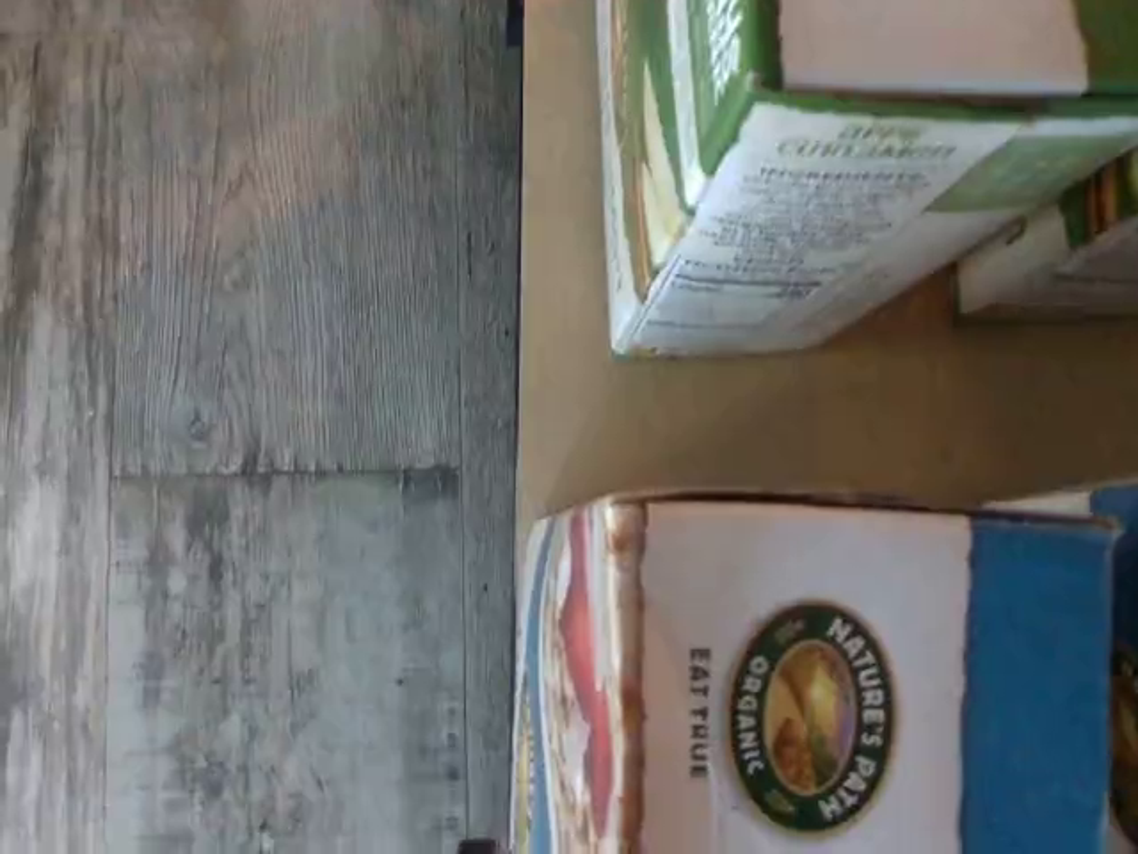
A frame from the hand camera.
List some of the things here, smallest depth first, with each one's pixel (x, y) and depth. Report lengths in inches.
blue and white box: [697, 673], 5.3 in
green and white box: [776, 175], 6.6 in
green and white box: [1076, 255], 10.6 in

